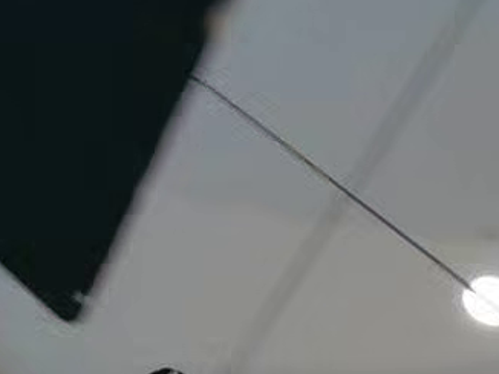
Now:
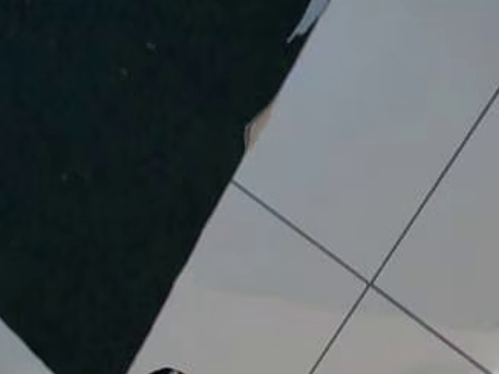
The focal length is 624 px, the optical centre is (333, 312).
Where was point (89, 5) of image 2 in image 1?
out of view
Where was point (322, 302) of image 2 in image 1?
[296, 211]
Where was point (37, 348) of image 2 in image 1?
[0, 259]
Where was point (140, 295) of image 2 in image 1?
[104, 202]
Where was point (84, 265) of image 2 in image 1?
[43, 171]
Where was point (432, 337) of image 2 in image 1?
[411, 248]
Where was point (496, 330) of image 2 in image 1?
[478, 241]
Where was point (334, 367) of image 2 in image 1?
[310, 278]
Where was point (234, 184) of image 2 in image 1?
[200, 81]
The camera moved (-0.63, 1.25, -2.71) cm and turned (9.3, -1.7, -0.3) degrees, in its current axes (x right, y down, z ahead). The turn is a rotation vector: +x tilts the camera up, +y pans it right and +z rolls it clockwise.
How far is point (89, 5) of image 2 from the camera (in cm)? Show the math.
In image 1: out of view, so can't triangulate
Depth ≈ 81.0 cm
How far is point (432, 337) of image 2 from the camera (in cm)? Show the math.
In image 1: (411, 248)
Lens distortion: small
Without the rotation = (411, 248) rotated by (-9.3, 1.7, 0.3) degrees = (430, 350)
Disparity in y = 350 - 337 = 13 px
Pixels from centre = 350 - 312 = 38 px
Depth = (focal length · move down - pixels from centre · move ahead) / disparity = (624 · 1.25 - 38 · (-2.71)) / 13 = (780 - (-102.98)) / 13 = 882.98 / 13 = 67.9 cm
